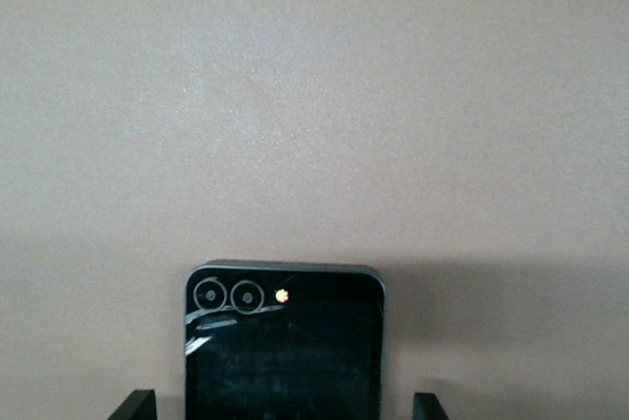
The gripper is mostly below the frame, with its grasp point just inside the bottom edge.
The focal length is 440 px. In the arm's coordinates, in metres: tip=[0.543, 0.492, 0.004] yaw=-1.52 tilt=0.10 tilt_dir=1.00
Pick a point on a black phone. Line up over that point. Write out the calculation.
Black phone: at (283, 376)
Where the gripper would land: (288, 403)
Gap right in the image ≈ 0.000 m
Gap up in the image ≈ 0.013 m
Image right, in the arm's axes = (cos(yaw), sin(yaw)) = (cos(-1.52), sin(-1.52)) = (0.051, -0.999)
Image up, in the arm's axes = (-sin(yaw), cos(yaw)) = (0.999, 0.051)
Move = gap right × image right + gap up × image up = 0.000 × (0.051, -0.999) + 0.013 × (0.999, 0.051) = (0.013, 0.001) m
Goal = tip + move = (0.543, 0.492) + (0.013, 0.001) = (0.556, 0.493) m
Distance to move = √(0.013² + 0.001²) = 0.013 m
Already lined up (within 0.02 m)? 0.013 < 0.02, so yes
